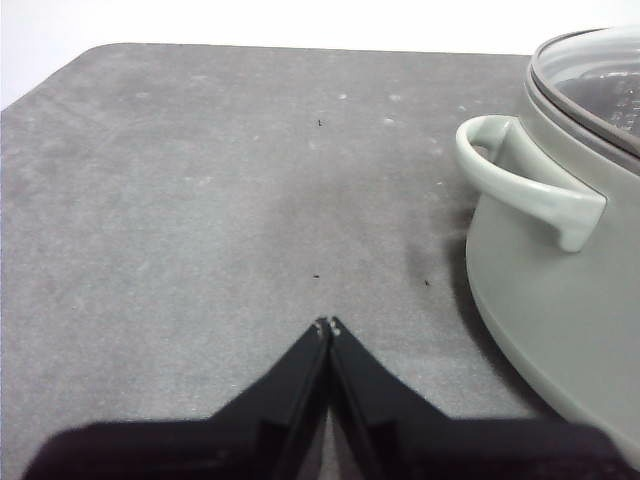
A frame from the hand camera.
(1) Please tell me the depth of the surface at (500, 334) as seen from the camera. (Unit: mm) Answer in a sentence.
Solution: Judging by eye, the surface at (500, 334) is 233 mm from the camera.
(2) How far does the surface at (57, 416) lie from the point of view of this shot (mm)? Answer in a sentence.
Solution: The surface at (57, 416) has a depth from the camera of 219 mm.
(3) Is the surface at (118, 40) more in the foreground than the surface at (623, 61)?
Solution: No
